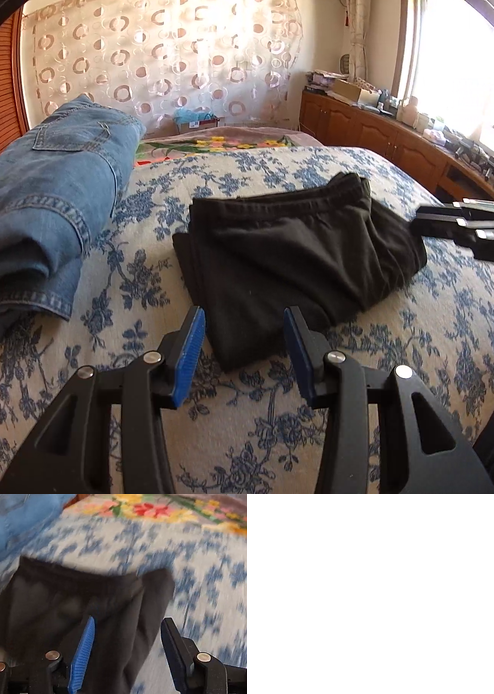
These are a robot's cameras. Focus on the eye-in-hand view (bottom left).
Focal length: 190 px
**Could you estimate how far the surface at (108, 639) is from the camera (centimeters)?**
16.1 cm

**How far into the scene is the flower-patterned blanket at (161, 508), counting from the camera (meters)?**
0.974 m

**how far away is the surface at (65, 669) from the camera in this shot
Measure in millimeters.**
74 mm

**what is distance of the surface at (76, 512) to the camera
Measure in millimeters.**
973 mm

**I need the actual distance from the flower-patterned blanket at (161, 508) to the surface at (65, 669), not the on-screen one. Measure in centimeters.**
106.7 cm

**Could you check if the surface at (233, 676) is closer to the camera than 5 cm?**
no

